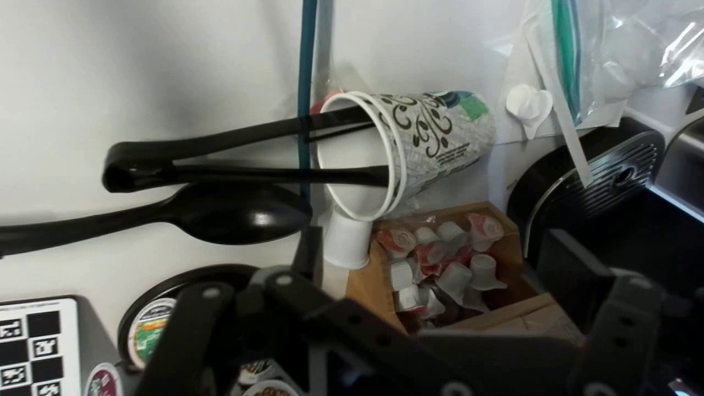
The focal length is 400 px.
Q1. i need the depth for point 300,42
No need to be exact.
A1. Around 0.25 meters

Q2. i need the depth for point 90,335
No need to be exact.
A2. Around 0.34 meters

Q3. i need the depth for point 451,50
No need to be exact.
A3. Around 0.32 meters

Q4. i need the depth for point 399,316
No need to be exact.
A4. Around 0.41 meters

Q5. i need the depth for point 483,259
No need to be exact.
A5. Around 0.45 meters

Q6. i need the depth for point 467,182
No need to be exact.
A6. Around 0.43 meters

